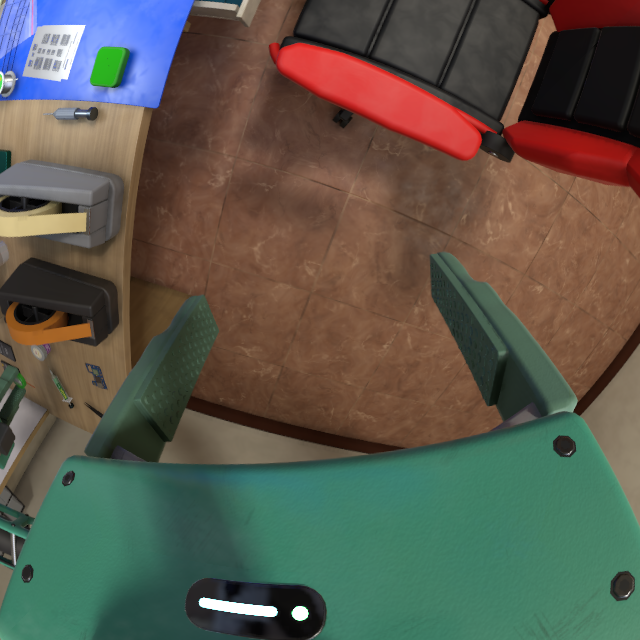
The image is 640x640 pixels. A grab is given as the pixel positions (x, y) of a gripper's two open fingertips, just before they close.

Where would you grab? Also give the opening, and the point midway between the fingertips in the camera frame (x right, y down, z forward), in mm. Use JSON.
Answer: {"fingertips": [[105, 91], [116, 42]], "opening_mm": 68, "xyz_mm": [-264, -318, 253]}

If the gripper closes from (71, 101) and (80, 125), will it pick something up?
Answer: Yes

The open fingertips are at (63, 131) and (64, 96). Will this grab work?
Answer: Yes

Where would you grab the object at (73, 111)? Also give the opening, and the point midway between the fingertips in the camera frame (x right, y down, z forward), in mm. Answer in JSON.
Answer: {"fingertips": [[74, 126], [77, 100]], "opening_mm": 38, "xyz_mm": [-328, -278, 281]}

